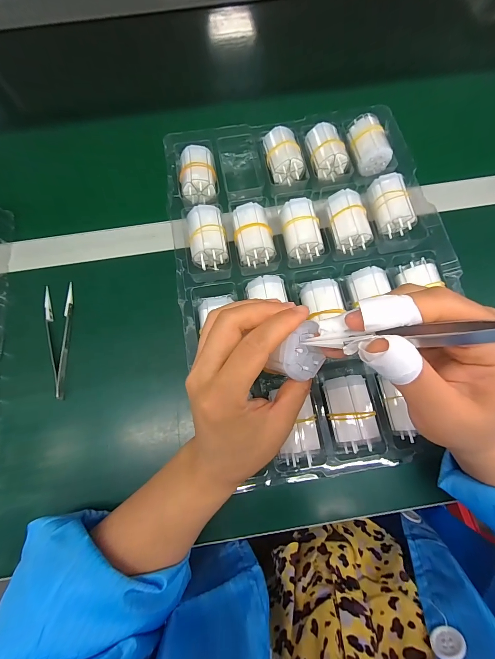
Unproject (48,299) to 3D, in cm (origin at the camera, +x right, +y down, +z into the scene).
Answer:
(-21.9, -3.3, 32.5)

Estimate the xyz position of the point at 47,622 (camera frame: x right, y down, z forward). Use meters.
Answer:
(-0.122, 0.178, 0.179)

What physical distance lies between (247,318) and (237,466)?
3.77 inches

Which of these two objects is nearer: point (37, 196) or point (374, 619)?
point (374, 619)

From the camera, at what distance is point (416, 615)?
0.203 metres

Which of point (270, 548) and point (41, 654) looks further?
point (270, 548)

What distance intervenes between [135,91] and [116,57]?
0.114 m

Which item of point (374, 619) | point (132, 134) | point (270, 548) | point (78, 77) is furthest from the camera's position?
point (132, 134)

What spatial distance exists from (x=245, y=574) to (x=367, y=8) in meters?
1.683

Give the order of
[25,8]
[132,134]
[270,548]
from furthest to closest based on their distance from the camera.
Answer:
[132,134]
[25,8]
[270,548]

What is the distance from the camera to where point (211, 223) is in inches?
12.21

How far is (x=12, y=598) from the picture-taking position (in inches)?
7.62

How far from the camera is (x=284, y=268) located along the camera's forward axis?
13.09 inches

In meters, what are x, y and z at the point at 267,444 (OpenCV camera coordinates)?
(0.013, 0.073, 0.186)

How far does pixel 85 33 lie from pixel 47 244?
107.5 cm

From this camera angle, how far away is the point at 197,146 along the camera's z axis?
1.140ft

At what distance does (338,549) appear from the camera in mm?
258

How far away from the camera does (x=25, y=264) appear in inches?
14.15

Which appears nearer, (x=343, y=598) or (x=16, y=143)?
(x=343, y=598)

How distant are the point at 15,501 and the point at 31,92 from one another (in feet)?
4.315

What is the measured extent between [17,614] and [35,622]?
0.055 ft

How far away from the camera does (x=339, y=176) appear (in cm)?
35.8

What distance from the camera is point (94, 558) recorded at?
19.0 cm
